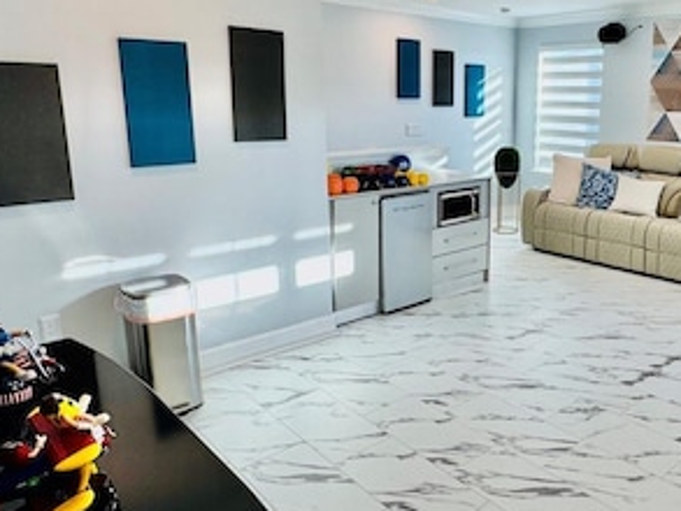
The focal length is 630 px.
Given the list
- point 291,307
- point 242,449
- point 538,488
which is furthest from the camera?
point 291,307

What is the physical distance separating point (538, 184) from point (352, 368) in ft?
14.0

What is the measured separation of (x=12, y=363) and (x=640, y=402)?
8.63ft

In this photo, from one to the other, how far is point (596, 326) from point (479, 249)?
1181mm

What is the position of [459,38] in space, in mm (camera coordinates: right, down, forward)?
(1272, -2290, 6309)

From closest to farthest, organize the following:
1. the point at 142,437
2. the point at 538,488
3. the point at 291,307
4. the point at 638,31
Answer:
the point at 142,437 < the point at 538,488 < the point at 291,307 < the point at 638,31

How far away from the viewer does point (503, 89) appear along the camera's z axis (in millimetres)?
6899

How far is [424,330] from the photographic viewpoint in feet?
13.4

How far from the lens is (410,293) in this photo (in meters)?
4.48

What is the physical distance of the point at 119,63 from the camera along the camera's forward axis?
122 inches

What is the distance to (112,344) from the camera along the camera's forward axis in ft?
10.9

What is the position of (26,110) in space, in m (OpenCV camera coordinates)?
(-1.26, -0.63, 2.92)

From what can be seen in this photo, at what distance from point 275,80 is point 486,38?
12.8 feet

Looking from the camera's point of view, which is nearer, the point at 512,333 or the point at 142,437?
the point at 142,437

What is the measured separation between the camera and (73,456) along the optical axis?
1212mm

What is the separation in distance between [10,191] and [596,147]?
4.89 metres

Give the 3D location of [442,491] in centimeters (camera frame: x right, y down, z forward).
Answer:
(42, 90, 244)

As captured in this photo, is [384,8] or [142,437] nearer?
[142,437]

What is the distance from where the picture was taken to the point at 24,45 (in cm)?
288

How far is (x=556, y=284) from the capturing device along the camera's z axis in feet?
16.0

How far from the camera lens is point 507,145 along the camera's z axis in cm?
708

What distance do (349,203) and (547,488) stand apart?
2208 millimetres
